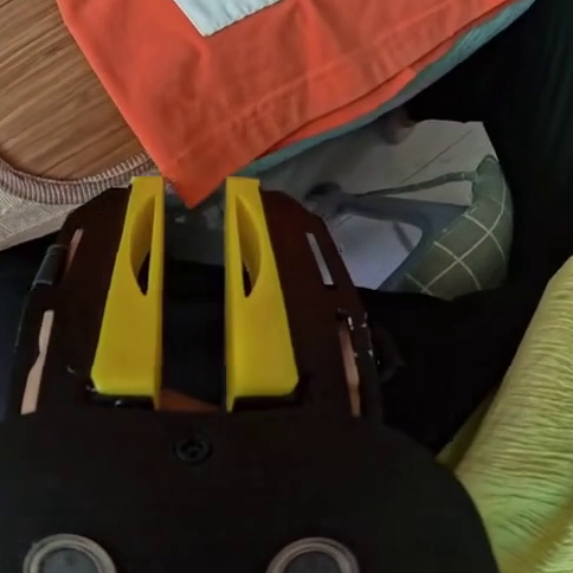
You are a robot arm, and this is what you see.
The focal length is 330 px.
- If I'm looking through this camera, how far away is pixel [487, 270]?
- It's 0.375m away.
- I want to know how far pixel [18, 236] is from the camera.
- Roughly 0.194m from the viewpoint.
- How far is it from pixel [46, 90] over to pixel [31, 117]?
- That's roughly 0.023m.
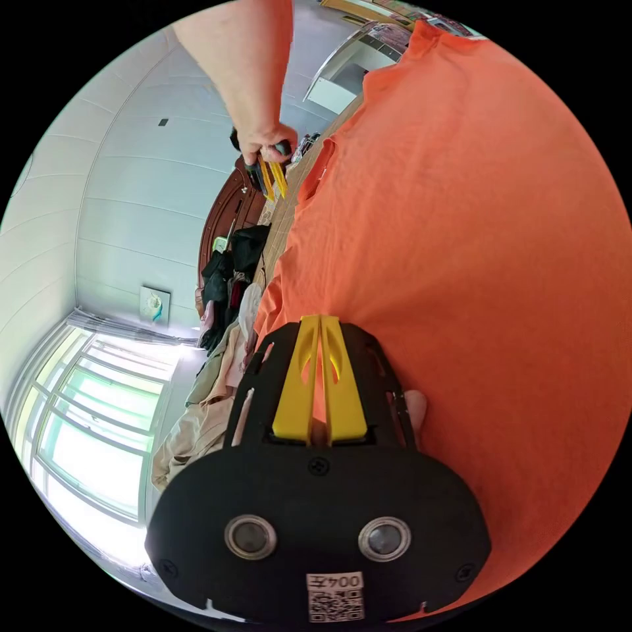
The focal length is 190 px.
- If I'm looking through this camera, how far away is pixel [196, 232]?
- It's 2.060m away.
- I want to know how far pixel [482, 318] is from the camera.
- Roughly 0.079m from the viewpoint.
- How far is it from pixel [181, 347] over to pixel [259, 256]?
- That's roughly 2.291m.
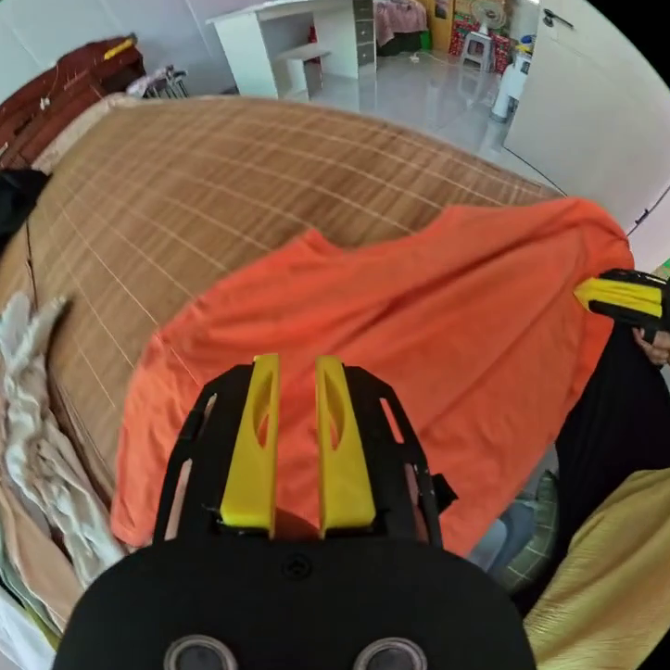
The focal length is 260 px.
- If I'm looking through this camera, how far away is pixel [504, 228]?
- It's 0.346m away.
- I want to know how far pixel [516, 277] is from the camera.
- Roughly 0.318m from the viewpoint.
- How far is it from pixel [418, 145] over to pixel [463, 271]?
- That's roughly 0.356m.
